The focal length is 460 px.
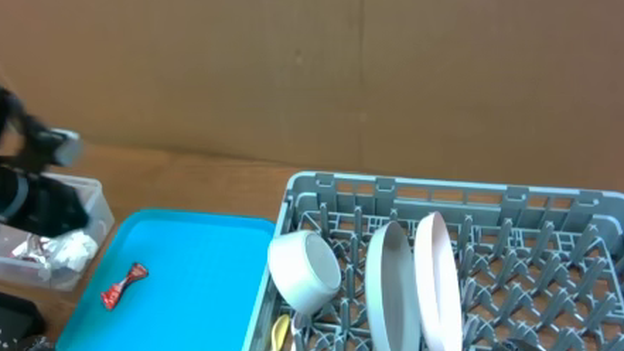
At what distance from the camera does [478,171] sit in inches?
32.04

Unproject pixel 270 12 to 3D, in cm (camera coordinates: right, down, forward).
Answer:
(-6.3, -24.4, 69.3)

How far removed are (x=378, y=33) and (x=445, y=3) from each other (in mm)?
97

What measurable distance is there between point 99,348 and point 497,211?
634 millimetres

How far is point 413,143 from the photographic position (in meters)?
0.81

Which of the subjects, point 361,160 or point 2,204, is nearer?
point 2,204

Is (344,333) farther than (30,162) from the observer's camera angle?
Yes

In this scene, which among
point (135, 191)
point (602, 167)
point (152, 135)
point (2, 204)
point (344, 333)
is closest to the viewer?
point (2, 204)

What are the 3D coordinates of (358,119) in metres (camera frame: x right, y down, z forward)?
(0.078, -0.095, 0.798)

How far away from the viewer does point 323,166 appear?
0.90 meters

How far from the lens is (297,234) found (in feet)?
2.03

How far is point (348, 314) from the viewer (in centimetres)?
64.0

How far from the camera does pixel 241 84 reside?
2.637 feet

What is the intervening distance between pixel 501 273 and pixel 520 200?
0.11 metres

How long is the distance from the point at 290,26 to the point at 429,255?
0.40 m

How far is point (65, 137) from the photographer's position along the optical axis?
1.769 feet

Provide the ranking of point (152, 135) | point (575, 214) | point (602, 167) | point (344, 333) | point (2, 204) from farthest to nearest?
1. point (152, 135)
2. point (602, 167)
3. point (575, 214)
4. point (344, 333)
5. point (2, 204)

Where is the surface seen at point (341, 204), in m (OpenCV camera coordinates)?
(0.047, 0.048, 0.760)

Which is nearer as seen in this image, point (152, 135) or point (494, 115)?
point (494, 115)

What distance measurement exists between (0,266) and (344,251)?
557mm

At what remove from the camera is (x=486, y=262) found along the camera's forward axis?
69.8 centimetres

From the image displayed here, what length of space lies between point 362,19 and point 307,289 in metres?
0.38

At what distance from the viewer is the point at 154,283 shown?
0.73 metres
